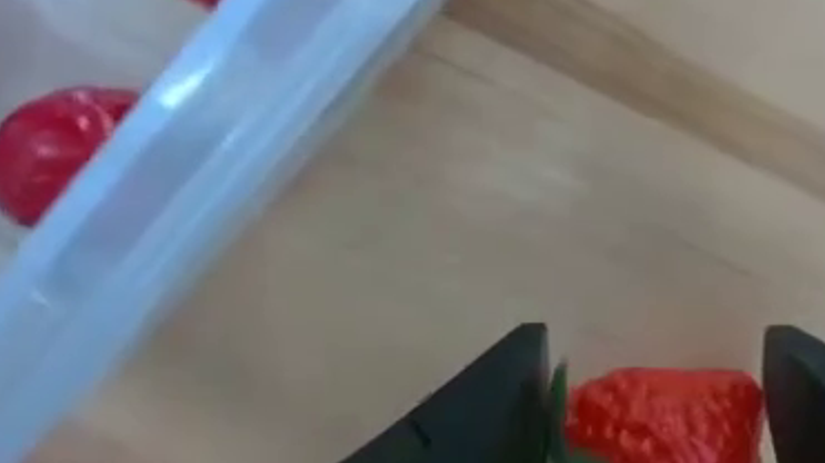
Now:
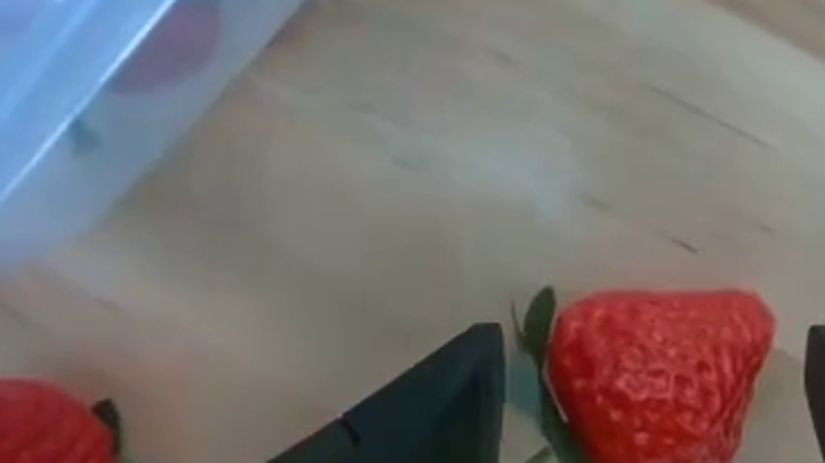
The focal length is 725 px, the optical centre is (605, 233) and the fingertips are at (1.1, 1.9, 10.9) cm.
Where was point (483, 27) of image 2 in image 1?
[482, 170]
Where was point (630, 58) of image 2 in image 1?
[628, 196]
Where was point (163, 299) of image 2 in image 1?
[170, 436]
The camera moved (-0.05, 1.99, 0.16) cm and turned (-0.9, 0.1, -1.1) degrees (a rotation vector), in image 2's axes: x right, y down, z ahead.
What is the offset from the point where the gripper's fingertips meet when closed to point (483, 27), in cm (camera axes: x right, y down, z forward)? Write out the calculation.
Same point in image 1: (482, 170)
Lens distortion: small
Without the rotation = (482, 170) rotated by (0.9, -0.1, 1.1) degrees = (482, 156)
Parallax in y = 156 - 27 = 129 px
Pixels from centre = 156 - 233 = -77 px
Depth = (focal length · move down - pixels from centre · move ahead) / parallax = (725 · 1.99 - (-77) · 0.16) / 129 = (1442.75 - (-12.32)) / 129 = 1455.07 / 129 = 11.3 cm
Right of the camera = (x - centre x) · depth / focal length = (483 - 605) · 11.3 / 725 = -1.9 cm
Down from the camera = (y - centre y) · depth / focal length = (27 - 233) · 11.3 / 725 = -3.2 cm
From the fingertips = (right, down, depth) - fingertips = (-1.9, -3.2, 11.3) - (1.1, 1.9, 10.9) = (-3.0, -5.1, 0.4) cm
Would closing now pinch that exact spot? no
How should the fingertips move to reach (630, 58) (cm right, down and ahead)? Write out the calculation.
Same point in image 1: (628, 196)
Lens distortion: small
Without the rotation = (628, 196) rotated by (0.9, -0.1, 1.1) degrees = (628, 185)
Parallax in y = 185 - 58 = 127 px
Pixels from centre = 185 - 233 = -48 px
Depth = (focal length · move down - pixels from centre · move ahead) / parallax = (725 · 1.99 - (-48) · 0.16) / 127 = (1442.75 - (-7.68)) / 127 = 1450.43 / 127 = 11.4 cm
Right of the camera = (x - centre x) · depth / focal length = (630 - 605) · 11.4 / 725 = 0.4 cm
Down from the camera = (y - centre y) · depth / focal length = (58 - 233) · 11.4 / 725 = -2.8 cm
From the fingertips = (right, down, depth) - fingertips = (0.4, -2.8, 11.4) - (1.1, 1.9, 10.9) = (-0.7, -4.7, 0.5) cm
Would closing now pinch that exact spot? no
